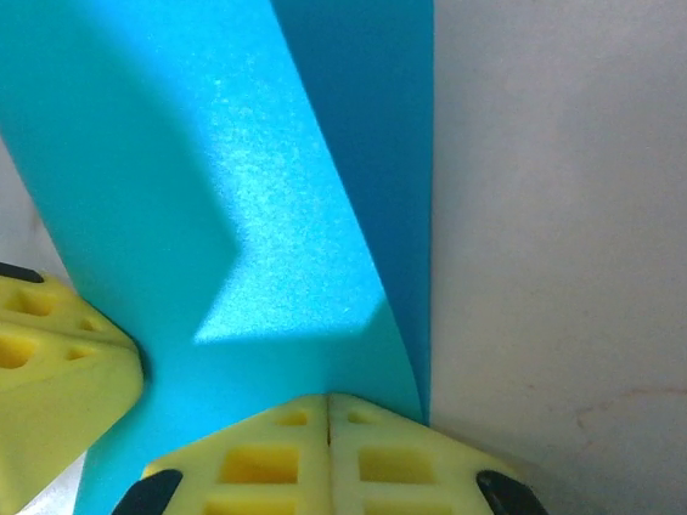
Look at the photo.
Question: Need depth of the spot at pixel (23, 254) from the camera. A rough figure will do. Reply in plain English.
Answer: The z-distance from the camera to the spot at pixel (23, 254) is 6 inches.

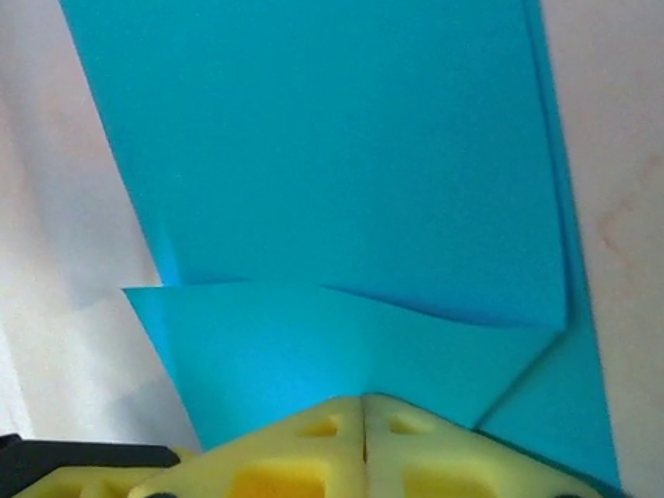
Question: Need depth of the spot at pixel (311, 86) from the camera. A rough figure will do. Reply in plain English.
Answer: The z-distance from the camera to the spot at pixel (311, 86) is 3 inches.

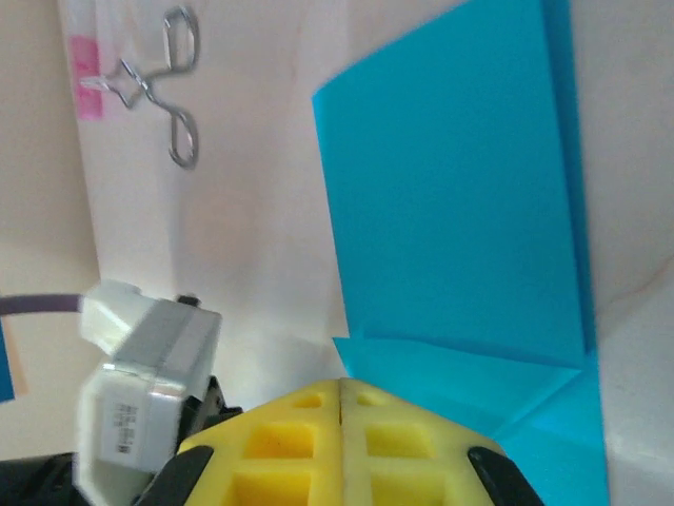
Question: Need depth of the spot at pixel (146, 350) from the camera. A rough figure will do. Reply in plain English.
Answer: The z-distance from the camera to the spot at pixel (146, 350) is 5 inches.

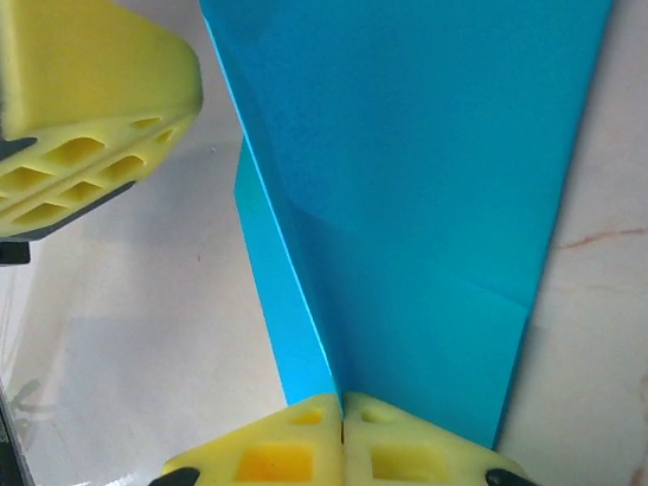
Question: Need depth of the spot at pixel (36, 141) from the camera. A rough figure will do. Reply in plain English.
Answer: The z-distance from the camera to the spot at pixel (36, 141) is 3 inches.

